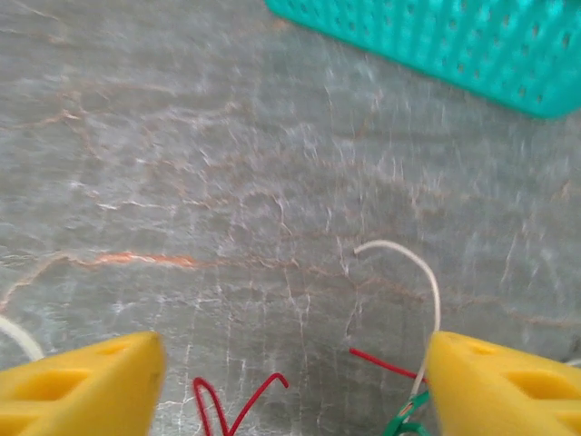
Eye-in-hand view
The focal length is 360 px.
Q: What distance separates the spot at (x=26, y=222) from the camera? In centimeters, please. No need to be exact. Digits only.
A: 19
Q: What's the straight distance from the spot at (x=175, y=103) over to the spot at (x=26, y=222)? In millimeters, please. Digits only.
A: 106
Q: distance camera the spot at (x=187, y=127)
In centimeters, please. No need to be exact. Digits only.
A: 21
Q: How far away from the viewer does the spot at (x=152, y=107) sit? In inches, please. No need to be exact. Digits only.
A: 8
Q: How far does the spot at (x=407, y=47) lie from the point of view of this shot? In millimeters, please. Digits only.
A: 191
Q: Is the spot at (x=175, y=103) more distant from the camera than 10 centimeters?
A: Yep
